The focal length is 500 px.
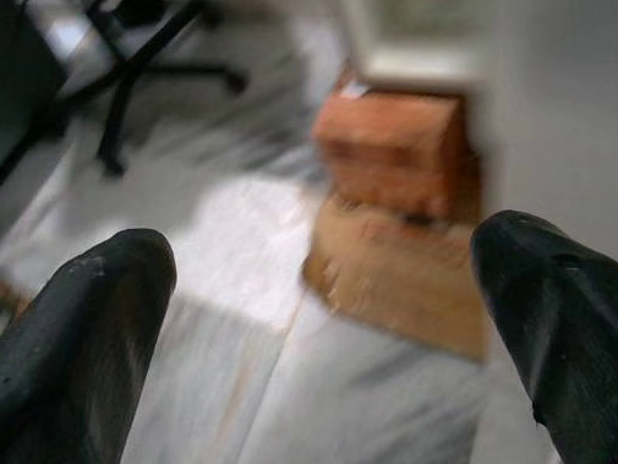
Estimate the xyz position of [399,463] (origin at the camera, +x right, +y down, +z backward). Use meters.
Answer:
(0.121, 0.311, -0.674)

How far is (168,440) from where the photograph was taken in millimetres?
778

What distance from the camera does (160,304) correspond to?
0.092 m

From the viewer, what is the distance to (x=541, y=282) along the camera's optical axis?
7.5 centimetres

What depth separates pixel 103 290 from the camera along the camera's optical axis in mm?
69

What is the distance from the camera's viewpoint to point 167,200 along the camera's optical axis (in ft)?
3.402

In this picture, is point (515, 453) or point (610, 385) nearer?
point (610, 385)

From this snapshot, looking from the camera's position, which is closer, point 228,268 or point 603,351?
point 603,351

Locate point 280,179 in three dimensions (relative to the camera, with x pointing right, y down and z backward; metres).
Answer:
(-0.056, -0.104, -0.970)

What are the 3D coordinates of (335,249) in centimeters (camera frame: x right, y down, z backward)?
(4.5, 2.9, -84.8)

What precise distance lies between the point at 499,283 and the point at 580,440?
2.8 cm

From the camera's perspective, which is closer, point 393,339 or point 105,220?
point 393,339

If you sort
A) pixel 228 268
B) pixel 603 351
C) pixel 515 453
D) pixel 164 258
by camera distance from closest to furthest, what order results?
1. pixel 603 351
2. pixel 164 258
3. pixel 515 453
4. pixel 228 268

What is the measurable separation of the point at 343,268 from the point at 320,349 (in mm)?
137

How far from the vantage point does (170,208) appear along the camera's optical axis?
102.0cm

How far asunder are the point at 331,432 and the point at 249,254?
0.341 m

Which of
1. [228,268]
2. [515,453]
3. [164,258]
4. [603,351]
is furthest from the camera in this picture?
[228,268]

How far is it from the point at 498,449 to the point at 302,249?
42.7 centimetres

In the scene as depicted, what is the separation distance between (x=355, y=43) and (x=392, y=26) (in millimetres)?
60

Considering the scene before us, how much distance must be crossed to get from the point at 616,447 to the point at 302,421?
0.719m

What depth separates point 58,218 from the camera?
111.8cm

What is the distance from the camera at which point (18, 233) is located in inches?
44.61

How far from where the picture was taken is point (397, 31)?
2.447 feet
